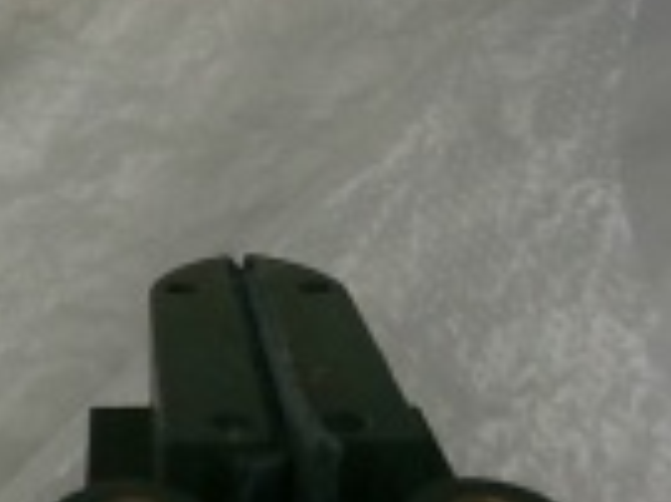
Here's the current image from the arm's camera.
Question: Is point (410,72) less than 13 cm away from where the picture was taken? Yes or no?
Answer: No

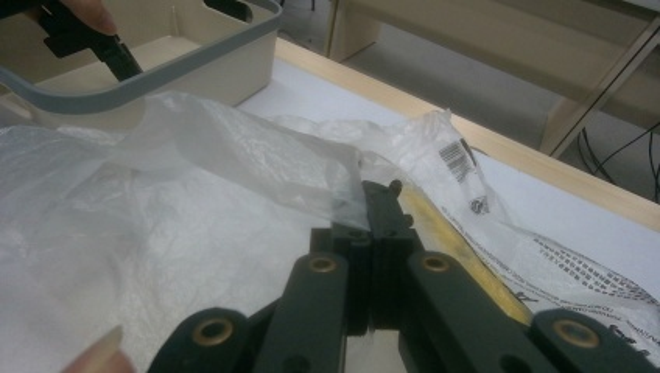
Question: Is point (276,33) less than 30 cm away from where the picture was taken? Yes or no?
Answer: No

